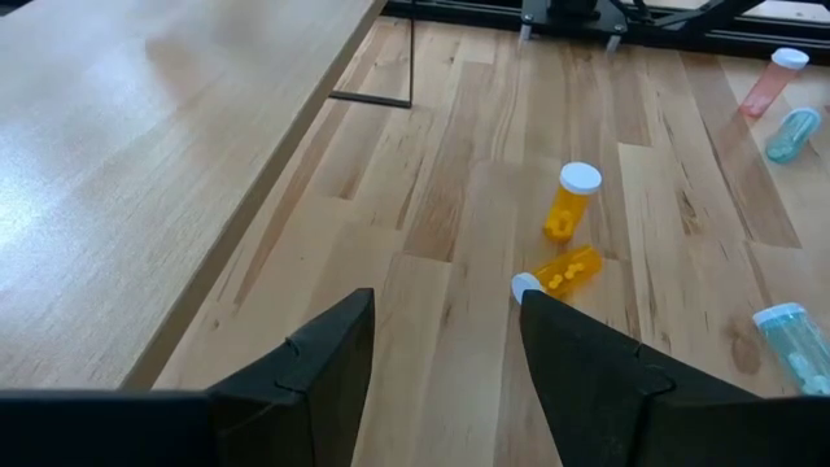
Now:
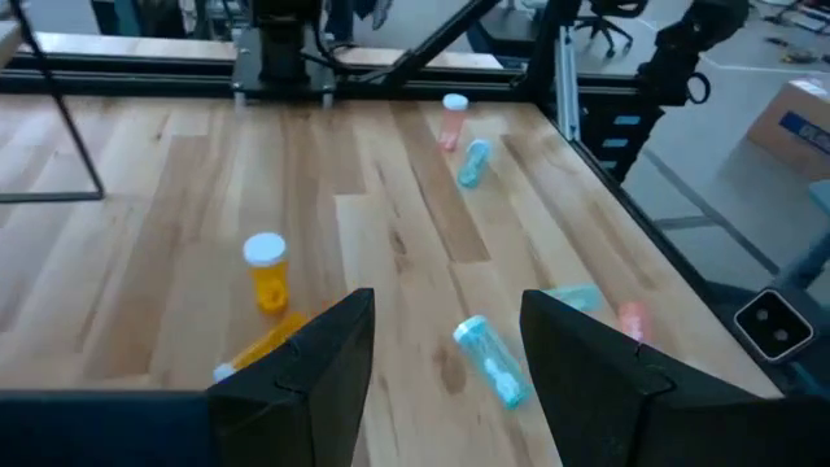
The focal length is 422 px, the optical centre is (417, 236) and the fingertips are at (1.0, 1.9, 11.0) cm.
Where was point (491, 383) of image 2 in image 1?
[796, 379]
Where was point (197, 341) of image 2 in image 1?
[490, 247]
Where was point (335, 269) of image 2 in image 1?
[617, 214]
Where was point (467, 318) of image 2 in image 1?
[777, 303]
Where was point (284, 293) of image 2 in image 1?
[571, 225]
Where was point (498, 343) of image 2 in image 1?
[818, 339]
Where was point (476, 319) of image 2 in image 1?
[791, 307]
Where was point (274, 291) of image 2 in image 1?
[562, 220]
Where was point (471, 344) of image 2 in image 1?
[778, 330]
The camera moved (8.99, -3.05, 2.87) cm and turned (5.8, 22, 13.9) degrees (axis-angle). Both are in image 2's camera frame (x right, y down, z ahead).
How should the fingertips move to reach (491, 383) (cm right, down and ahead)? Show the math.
Same point in image 1: (796, 379)
Lens distortion: small
With the camera's turn undone = (796, 379) rotated by (-5.8, -22, -13.9) degrees = (598, 330)
Parallax in x = 598 - 491 = 107 px
Pixels from centre = 598 - 417 = 181 px
Depth = (focal length · move right - pixels from centre · move ahead) / parallax = (422 · 8.99 - 181 · 2.87) / 107 = (3793.78 - 519.47) / 107 = 3274.31 / 107 = 30.6 cm
Right of the camera = (x - centre x) · depth / focal length = (491 - 417) · 30.6 / 422 = 5.4 cm
Down from the camera = (y - centre y) · depth / focal length = (383 - 236) · 30.6 / 422 = 10.7 cm
From the fingertips = (right, down, depth) - fingertips = (5.4, 10.7, 30.6) - (1.0, 1.9, 11.0) = (4.4, 8.8, 19.6) cm
Between the fingers? no
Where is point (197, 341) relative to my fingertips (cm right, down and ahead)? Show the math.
Same point in image 1: (490, 247)
Lens distortion: small
With the camera's turn undone = (490, 247) rotated by (-5.8, -22, -13.9) degrees = (333, 292)
Parallax in x = 333 - 197 = 136 px
Pixels from centre = 333 - 417 = -84 px
Depth = (focal length · move right - pixels from centre · move ahead) / parallax = (422 · 8.99 - (-84) · 2.87) / 136 = (3793.78 - (-241.08)) / 136 = 4034.86 / 136 = 29.7 cm
Right of the camera ≈ -15.7 cm
Down from the camera ≈ 7.4 cm
From the fingertips = (right, down, depth) - fingertips = (-15.7, 7.4, 29.7) - (1.0, 1.9, 11.0) = (-16.7, 5.5, 18.7) cm
Between the fingers? no
